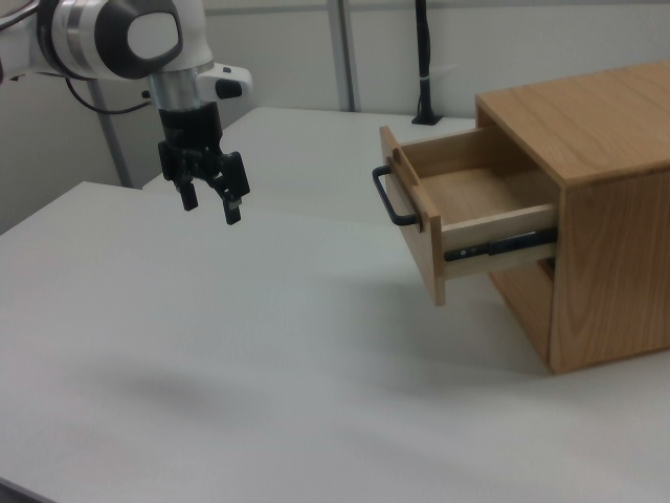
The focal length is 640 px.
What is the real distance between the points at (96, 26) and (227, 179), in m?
0.246
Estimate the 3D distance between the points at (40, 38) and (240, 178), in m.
0.284
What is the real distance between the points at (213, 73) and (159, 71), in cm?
6.4
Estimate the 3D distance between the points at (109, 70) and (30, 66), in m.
0.105
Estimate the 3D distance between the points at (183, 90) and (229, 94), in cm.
5.7
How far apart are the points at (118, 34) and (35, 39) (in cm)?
11.7
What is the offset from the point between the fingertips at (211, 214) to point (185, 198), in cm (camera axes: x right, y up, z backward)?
-4.0, 2.4, -1.1
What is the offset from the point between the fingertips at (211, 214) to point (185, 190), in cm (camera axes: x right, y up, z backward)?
-3.9, 3.5, -0.7
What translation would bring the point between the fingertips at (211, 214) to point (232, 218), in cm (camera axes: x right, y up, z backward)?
3.7, -0.8, 4.0
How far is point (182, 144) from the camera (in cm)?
82.6
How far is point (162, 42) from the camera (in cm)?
71.3
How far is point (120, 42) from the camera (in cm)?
67.7
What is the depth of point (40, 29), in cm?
71.2
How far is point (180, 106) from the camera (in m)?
0.794
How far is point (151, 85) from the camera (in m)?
0.794
